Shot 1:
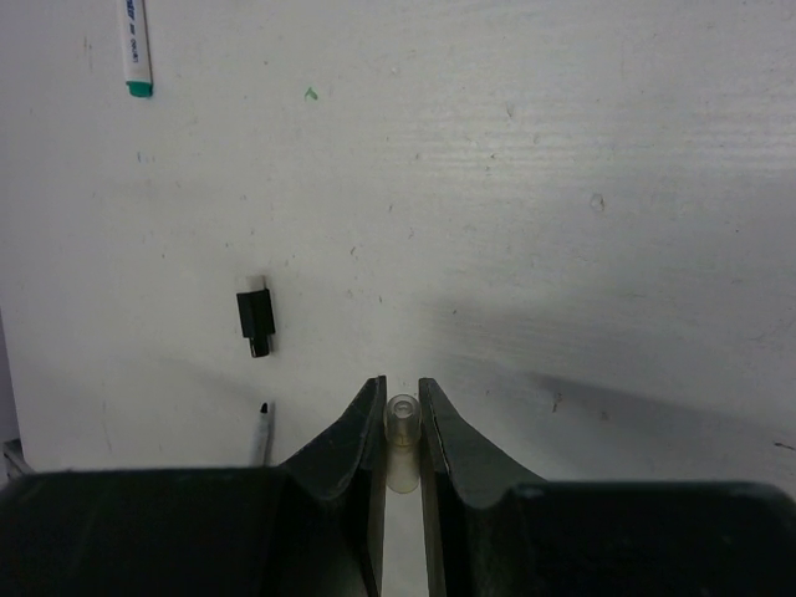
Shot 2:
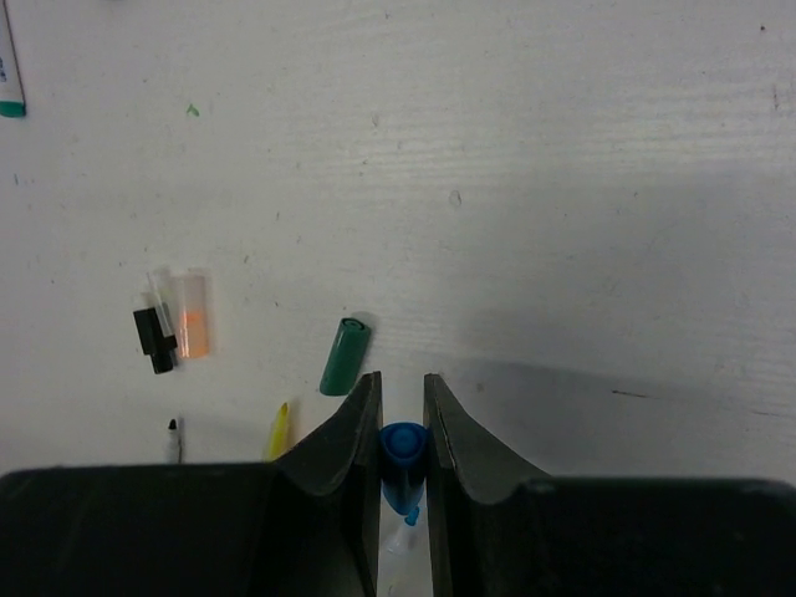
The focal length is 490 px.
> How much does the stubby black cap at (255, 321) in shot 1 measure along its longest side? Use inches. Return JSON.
{"estimate_in": 1.3}
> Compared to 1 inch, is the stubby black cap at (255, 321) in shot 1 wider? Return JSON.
{"estimate": false}
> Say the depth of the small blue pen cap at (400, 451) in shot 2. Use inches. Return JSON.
{"estimate_in": 4.6}
